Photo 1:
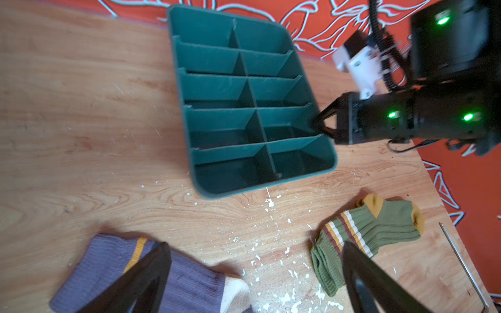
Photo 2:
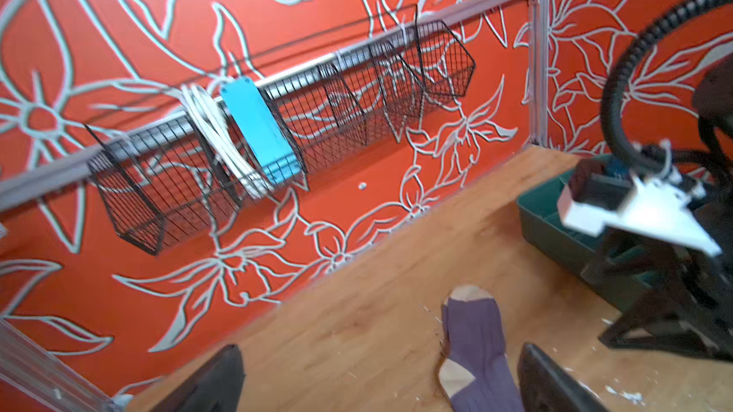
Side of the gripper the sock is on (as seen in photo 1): right
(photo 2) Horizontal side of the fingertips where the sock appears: right
